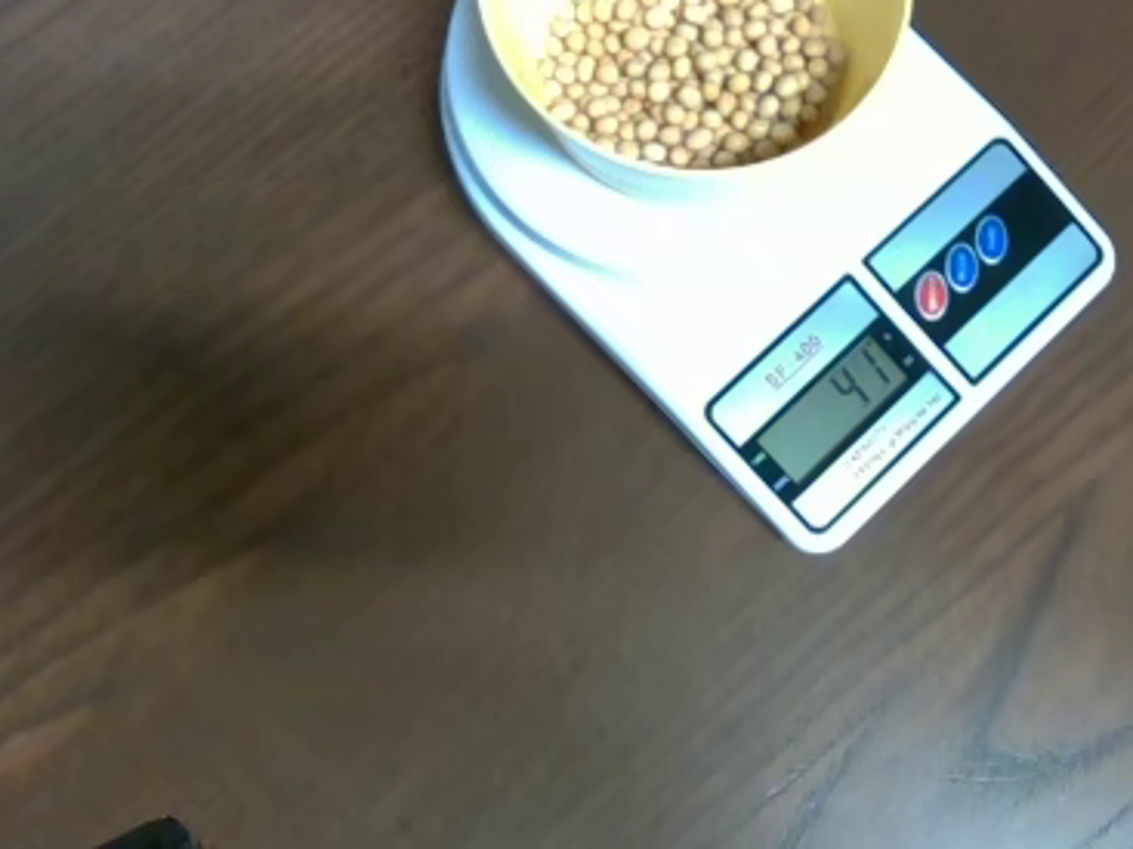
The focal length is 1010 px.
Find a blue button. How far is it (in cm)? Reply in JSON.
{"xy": [989, 236], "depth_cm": 33.6}
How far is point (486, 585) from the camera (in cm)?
33.1
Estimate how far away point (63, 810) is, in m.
0.31
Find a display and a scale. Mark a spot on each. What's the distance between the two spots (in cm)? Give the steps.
Display: pixel (859, 384), depth: about 32.8 cm
Scale: pixel (819, 310), depth: about 32.7 cm
Difference in the image plane: about 2.7 cm
Depth difference = 32.8 - 32.7 = 0.1 cm
Total distance = sqrt(difference in the image plane^2 + depth difference^2) = sqrt(2.7^2 + 0.1^2) = 2.7 cm
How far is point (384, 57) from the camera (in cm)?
35.5
